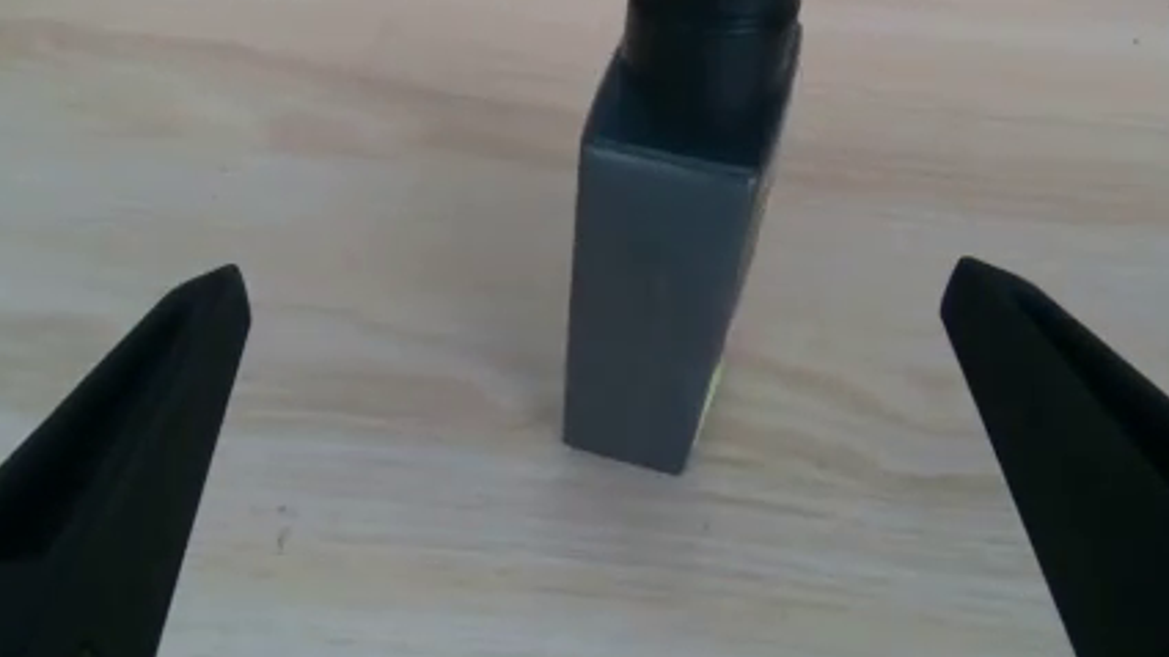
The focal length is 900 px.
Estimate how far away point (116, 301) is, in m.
0.25
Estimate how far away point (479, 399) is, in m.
0.23
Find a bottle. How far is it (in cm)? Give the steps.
Location: (683, 221)
Edges: (586, 126), (771, 169)
Span in pixels = sqrt((771 - 586)**2 + (169 - 126)**2) = 190 px
True span ~ 3.3 cm
Distance = focal length * true span / span in pixels = 900 * 3.3 / 190 = 15.6 cm
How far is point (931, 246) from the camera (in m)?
0.27
